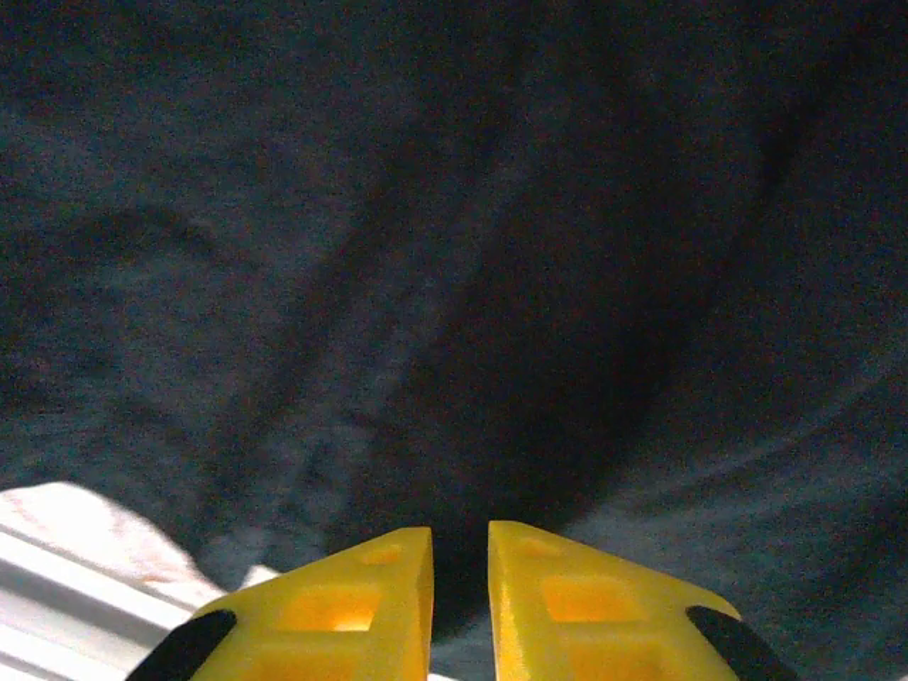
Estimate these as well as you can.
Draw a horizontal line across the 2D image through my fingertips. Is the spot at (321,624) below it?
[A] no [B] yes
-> B
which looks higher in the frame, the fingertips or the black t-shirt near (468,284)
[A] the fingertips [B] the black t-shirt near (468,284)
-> B
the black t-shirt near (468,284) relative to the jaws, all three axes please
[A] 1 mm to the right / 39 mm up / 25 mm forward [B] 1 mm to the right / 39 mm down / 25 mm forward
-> A
